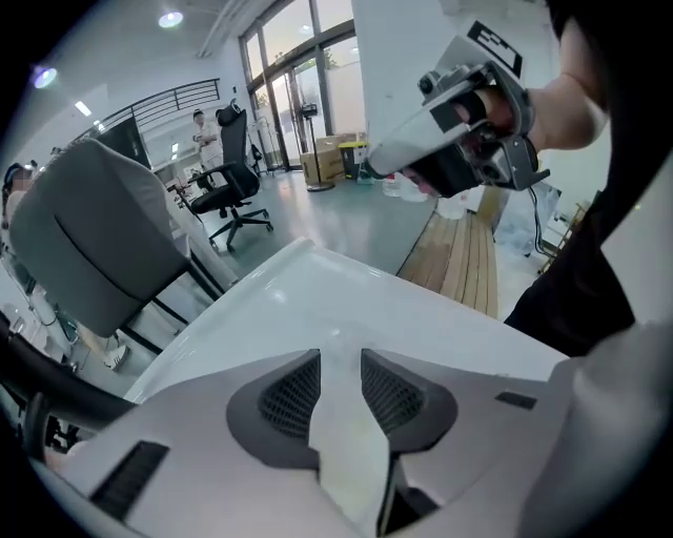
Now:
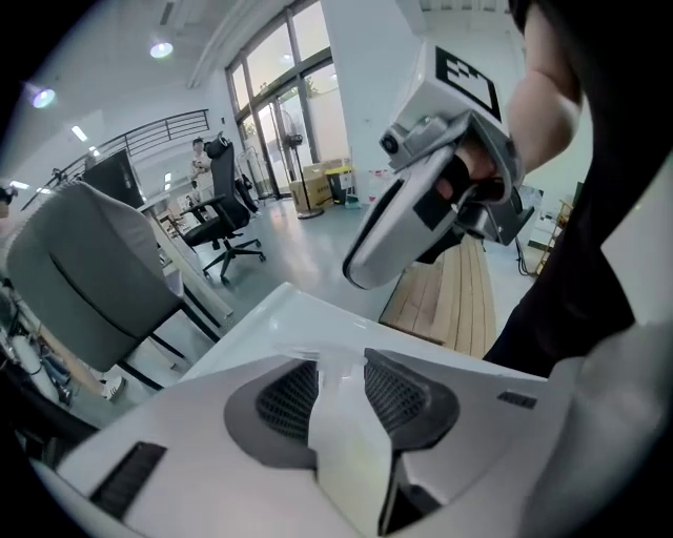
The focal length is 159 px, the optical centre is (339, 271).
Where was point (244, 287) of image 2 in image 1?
[249, 255]
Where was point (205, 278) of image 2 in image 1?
[211, 246]
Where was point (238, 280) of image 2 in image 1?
[243, 249]
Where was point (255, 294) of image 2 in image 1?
[261, 263]
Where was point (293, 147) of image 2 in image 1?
[308, 118]
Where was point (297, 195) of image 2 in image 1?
[307, 168]
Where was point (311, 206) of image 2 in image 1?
[322, 179]
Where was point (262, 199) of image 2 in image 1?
[271, 170]
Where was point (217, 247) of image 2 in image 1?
[224, 215]
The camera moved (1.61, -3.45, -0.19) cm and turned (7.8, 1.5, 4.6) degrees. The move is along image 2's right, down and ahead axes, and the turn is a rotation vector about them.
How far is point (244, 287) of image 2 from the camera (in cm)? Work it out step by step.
In image 1: (249, 255)
Lens distortion: too large to triangulate
Depth ~ 111.9 cm
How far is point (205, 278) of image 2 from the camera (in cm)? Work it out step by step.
In image 1: (211, 246)
Lens distortion: too large to triangulate
Depth ~ 129.9 cm
